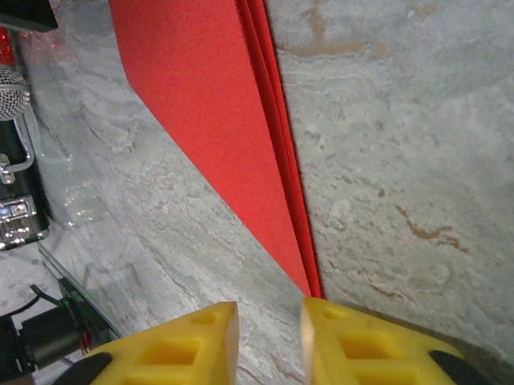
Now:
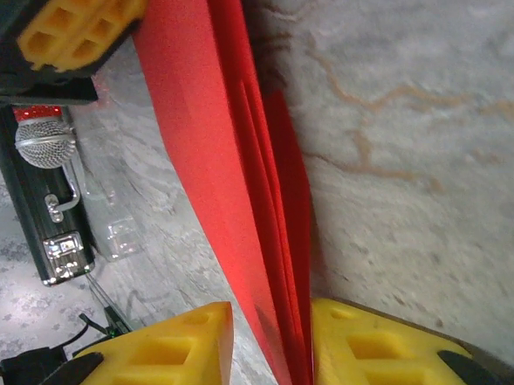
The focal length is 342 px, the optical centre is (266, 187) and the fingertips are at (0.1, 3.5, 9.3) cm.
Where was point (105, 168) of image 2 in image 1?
[62, 117]
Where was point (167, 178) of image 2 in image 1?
[128, 111]
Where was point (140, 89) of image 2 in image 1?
[102, 16]
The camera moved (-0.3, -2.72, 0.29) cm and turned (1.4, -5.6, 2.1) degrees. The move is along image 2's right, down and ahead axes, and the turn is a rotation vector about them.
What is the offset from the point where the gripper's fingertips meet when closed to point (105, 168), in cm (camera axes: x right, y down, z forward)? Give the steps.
Match in image 1: (62, 117)
Lens distortion: small
With the camera's turn undone = (62, 117) rotated by (-1.4, 5.6, -2.1) degrees = (104, 136)
Disparity in y = 136 - 168 = -32 px
Pixels from centre = 136 - 187 = -51 px
Depth = (focal length × move down - pixels from centre × move ahead) / disparity = (342 × (-2.72) - (-51) × 0.29) / (-32) = (-930.24 - (-14.79)) / (-32) = -915.45 / (-32) = 28.6 cm
Right of the camera = (x - centre x) × depth / focal length = (105 - 266) × 28.6 / 342 = -13.5 cm
Down from the camera = (y - centre y) × depth / focal length = (168 - 187) × 28.6 / 342 = -1.6 cm
Offset = (right, down, depth) - fingertips = (-13.5, -1.6, 28.6) - (0.1, 3.5, 9.3) = (-13.6, -5.1, 19.3) cm
Between the fingers? no
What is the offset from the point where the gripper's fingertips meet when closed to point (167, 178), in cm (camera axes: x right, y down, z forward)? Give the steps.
Match in image 1: (128, 111)
Lens distortion: small
With the camera's turn undone = (128, 111) rotated by (-1.4, 5.6, -2.1) degrees = (164, 126)
Disparity in y = 126 - 178 = -52 px
Pixels from centre = 126 - 187 = -61 px
Depth = (focal length × move down - pixels from centre × move ahead) / disparity = (342 × (-2.72) - (-61) × 0.29) / (-52) = (-930.24 - (-17.69)) / (-52) = -912.55 / (-52) = 17.5 cm
Right of the camera = (x - centre x) × depth / focal length = (167 - 266) × 17.5 / 342 = -5.1 cm
Down from the camera = (y - centre y) × depth / focal length = (178 - 187) × 17.5 / 342 = -0.5 cm
Offset = (right, down, depth) - fingertips = (-5.1, -0.5, 17.5) - (0.1, 3.5, 9.3) = (-5.2, -4.0, 8.2) cm
Between the fingers? no
